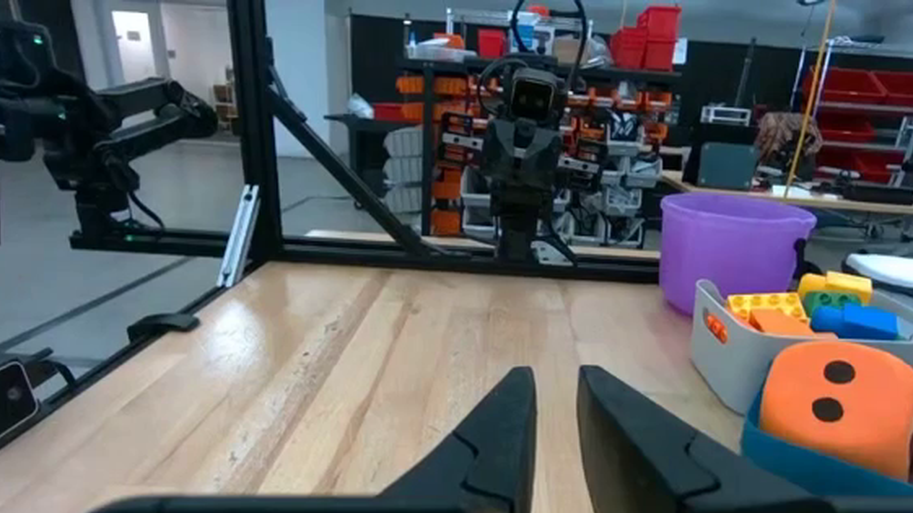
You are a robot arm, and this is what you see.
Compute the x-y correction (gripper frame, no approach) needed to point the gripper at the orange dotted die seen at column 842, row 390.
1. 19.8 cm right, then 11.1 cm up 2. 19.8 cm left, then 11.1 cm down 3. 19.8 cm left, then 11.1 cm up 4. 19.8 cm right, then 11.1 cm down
4
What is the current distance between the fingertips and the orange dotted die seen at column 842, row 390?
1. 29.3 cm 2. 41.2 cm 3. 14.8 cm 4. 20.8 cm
1
